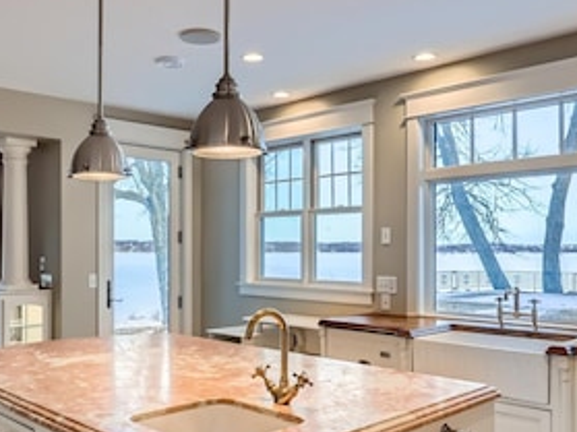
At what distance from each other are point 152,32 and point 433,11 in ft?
4.93

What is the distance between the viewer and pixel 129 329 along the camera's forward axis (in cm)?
525

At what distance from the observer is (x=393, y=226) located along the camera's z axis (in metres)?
4.46

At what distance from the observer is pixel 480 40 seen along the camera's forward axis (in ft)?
12.5

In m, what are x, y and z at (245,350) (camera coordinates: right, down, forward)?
(-0.20, 0.59, 2.70)

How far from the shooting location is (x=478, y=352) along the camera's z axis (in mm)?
3372

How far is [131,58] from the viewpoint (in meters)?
3.93

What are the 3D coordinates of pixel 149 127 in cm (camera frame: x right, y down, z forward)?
(-121, -76, 534)

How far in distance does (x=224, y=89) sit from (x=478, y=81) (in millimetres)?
2457

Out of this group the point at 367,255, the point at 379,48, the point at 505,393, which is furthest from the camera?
the point at 367,255

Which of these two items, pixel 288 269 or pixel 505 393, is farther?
pixel 288 269

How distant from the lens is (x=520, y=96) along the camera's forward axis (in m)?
3.90

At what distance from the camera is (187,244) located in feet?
18.5

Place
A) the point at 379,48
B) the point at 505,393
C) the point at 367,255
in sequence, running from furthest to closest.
1. the point at 367,255
2. the point at 379,48
3. the point at 505,393

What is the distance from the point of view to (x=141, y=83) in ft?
14.8

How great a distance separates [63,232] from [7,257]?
525mm

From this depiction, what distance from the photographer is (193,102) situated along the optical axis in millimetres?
5101

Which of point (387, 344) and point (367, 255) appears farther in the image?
point (367, 255)

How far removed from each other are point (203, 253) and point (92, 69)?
86.0 inches

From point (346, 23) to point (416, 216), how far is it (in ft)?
4.81

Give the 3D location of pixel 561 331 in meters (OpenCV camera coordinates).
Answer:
(1.52, 0.66, 3.63)

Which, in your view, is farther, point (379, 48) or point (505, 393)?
point (379, 48)

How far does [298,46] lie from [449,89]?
1.06m
